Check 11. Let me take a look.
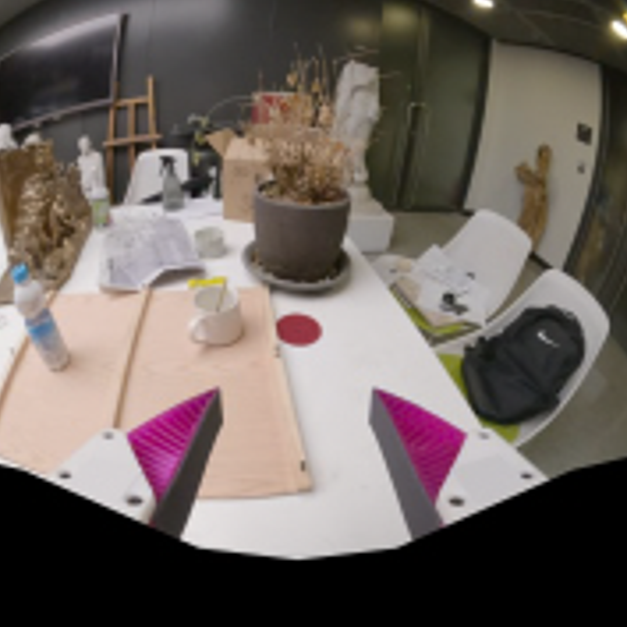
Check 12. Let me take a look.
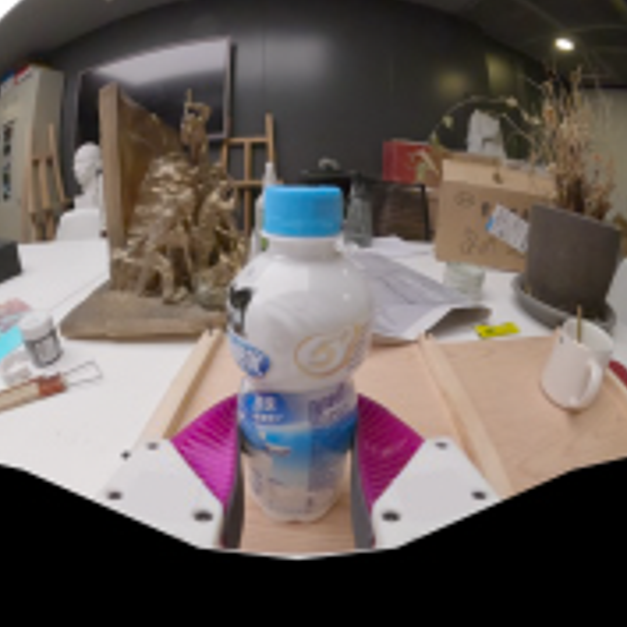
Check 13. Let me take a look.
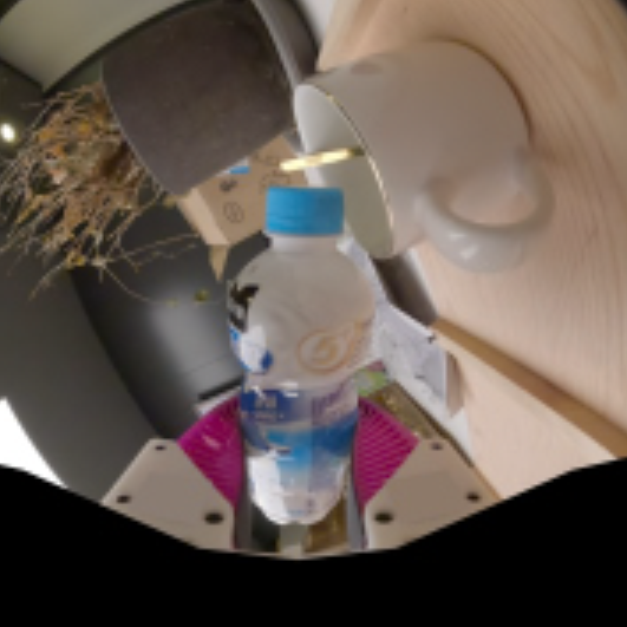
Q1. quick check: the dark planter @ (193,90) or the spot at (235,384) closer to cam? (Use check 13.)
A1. the dark planter @ (193,90)

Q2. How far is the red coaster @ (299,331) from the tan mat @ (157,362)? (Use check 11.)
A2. about 10.9 inches

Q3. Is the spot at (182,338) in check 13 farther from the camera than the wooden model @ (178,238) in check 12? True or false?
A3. true

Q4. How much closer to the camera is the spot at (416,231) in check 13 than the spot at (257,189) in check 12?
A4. 83.8 inches

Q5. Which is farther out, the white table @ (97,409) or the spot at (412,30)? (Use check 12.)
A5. the spot at (412,30)

